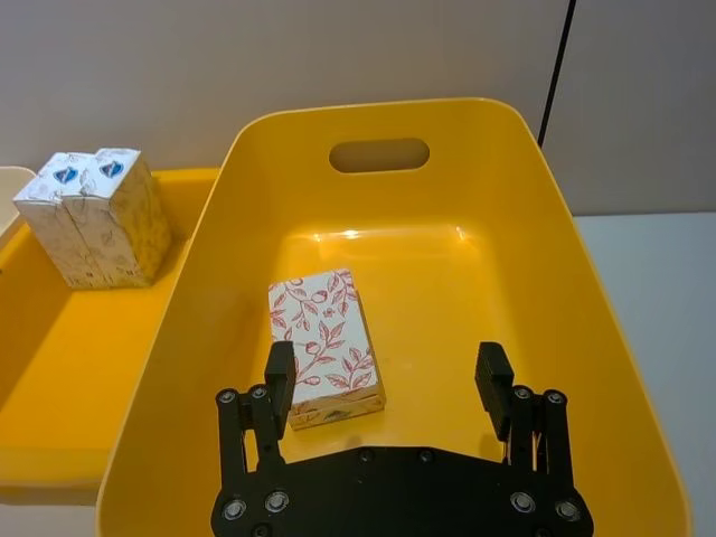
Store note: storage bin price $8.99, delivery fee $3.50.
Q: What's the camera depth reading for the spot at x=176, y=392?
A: Roughly 21.1cm from the viewpoint.
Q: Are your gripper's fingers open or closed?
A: Open
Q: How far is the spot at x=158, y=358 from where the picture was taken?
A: Depth: 20.0cm.
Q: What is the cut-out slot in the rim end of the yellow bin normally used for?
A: Carrying the bin by hand
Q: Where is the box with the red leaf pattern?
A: It is in the yellow bin in front of the gripper.
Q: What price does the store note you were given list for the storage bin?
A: $8.99
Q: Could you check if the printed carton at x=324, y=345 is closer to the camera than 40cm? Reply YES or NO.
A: YES
